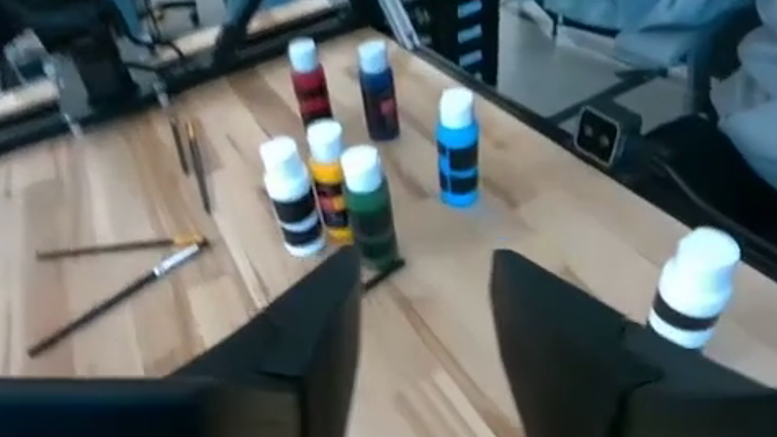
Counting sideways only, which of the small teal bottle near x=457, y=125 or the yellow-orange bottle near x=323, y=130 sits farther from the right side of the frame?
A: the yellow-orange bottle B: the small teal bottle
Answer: A
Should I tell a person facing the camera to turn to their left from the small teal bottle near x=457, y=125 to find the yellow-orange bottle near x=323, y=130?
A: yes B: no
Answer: B
